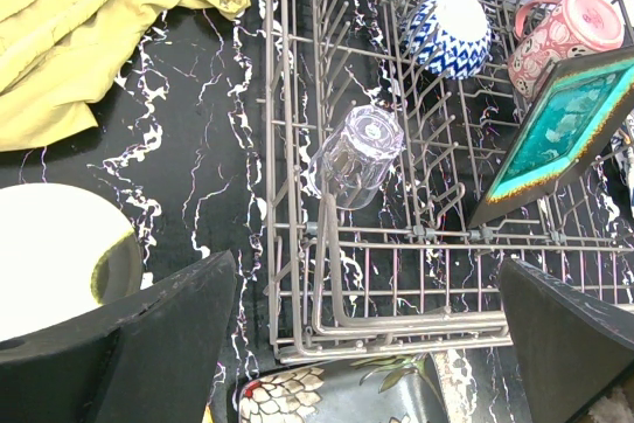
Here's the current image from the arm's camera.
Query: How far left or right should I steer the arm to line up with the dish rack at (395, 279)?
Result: right: 22 millimeters
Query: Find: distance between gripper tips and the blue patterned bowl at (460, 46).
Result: 448 millimeters
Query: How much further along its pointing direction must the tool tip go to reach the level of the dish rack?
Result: 174 millimeters
